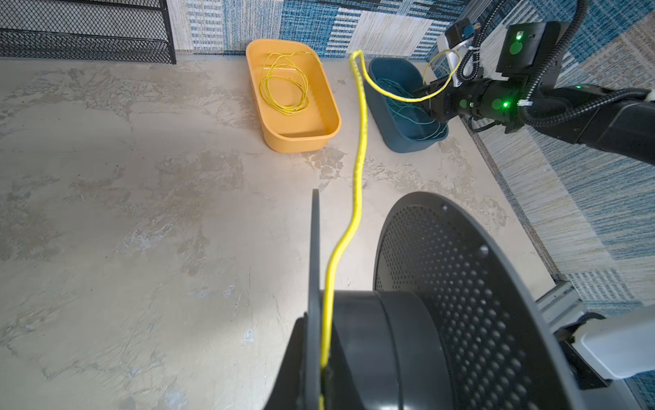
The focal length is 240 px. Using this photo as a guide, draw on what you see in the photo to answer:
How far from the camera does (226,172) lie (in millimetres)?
434

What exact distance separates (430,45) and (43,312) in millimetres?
1064

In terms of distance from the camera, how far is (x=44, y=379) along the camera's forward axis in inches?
10.76

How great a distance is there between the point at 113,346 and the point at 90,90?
408mm

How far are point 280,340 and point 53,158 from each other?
1.457 feet

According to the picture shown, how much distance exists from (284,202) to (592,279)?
2.521 feet

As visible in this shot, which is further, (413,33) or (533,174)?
(413,33)

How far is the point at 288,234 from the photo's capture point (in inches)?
17.13

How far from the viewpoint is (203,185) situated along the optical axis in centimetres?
41.2

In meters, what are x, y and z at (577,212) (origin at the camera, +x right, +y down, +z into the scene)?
(0.611, 0.015, 0.611)

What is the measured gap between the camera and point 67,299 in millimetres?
302

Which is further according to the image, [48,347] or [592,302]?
[592,302]

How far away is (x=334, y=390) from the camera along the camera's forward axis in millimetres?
66

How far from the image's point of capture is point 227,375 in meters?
0.34

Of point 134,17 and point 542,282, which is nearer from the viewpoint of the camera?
point 134,17

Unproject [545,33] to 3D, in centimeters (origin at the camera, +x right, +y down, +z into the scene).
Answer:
(29.5, -21.8, 32.8)

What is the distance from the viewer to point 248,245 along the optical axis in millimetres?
405

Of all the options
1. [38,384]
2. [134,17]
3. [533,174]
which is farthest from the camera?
[533,174]

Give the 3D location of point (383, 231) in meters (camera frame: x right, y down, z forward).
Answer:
(0.042, 0.018, 0.184)

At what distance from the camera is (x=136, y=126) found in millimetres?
406

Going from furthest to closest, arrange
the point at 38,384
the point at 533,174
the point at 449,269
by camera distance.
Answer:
the point at 533,174, the point at 38,384, the point at 449,269

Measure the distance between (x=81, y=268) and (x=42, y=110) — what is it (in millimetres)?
269

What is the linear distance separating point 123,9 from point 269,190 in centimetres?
38.9
